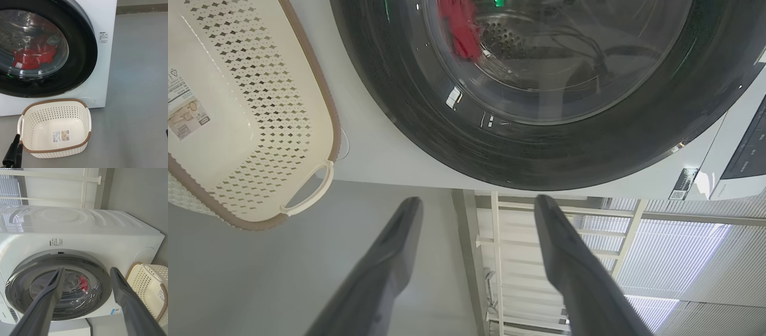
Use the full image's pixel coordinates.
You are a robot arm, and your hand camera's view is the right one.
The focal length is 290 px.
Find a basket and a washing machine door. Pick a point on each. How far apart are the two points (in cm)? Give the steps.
Basket: at (275, 27), depth ~ 37.5 cm
Washing machine door: at (382, 98), depth ~ 38.8 cm
Gap across the image ~ 17.2 cm
Depth gap = 38.8 - 37.5 = 1.3 cm
Straight-line distance = sqrt(gap across the image**2 + depth gap**2) = sqrt(17.2**2 + 1.3**2) = 17.2 cm
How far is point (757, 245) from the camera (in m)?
1.839
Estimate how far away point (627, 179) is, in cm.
47.0
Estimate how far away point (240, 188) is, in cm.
40.2
